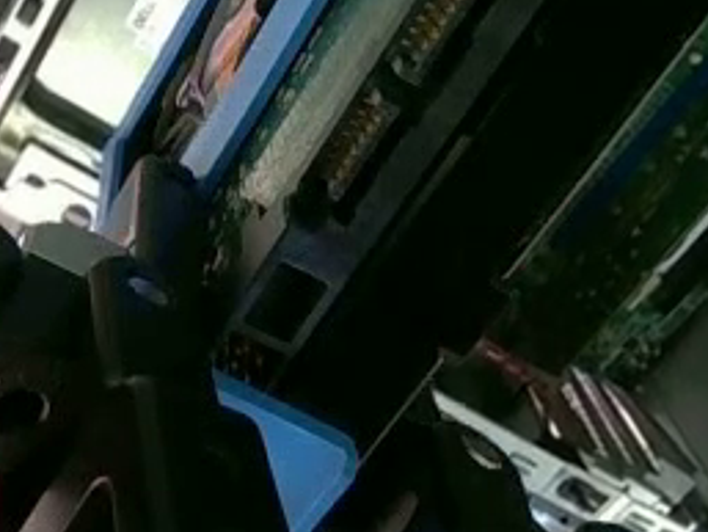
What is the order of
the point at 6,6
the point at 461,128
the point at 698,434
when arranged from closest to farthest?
the point at 461,128 < the point at 6,6 < the point at 698,434

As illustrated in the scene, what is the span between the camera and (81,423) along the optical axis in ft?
0.337

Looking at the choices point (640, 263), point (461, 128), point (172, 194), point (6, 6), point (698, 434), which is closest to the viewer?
point (461, 128)

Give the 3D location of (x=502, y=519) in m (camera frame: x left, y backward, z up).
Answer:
(-0.015, -0.118, -0.027)

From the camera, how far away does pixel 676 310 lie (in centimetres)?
54.8

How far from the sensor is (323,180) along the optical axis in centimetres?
12.5

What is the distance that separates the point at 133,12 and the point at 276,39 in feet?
0.589

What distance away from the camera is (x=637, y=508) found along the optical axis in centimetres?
39.7

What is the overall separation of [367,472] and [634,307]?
432 mm

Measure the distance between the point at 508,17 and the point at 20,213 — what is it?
0.233 metres

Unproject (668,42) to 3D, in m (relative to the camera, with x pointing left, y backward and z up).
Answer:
(-0.031, -0.119, 0.022)

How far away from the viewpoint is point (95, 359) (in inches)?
4.08

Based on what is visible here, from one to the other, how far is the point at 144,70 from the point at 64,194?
44 mm

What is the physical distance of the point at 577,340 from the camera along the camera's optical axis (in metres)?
0.474

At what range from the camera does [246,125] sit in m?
0.150

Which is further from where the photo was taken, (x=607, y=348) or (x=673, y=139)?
(x=607, y=348)

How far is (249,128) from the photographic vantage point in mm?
150

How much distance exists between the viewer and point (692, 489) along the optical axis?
0.474m

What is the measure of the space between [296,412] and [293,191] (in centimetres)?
2.5

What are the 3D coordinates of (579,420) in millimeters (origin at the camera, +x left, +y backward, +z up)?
(-91, -464, -64)

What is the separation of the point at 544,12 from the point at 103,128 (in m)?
0.233

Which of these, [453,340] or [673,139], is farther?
[673,139]

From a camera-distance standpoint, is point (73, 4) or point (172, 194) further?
point (73, 4)
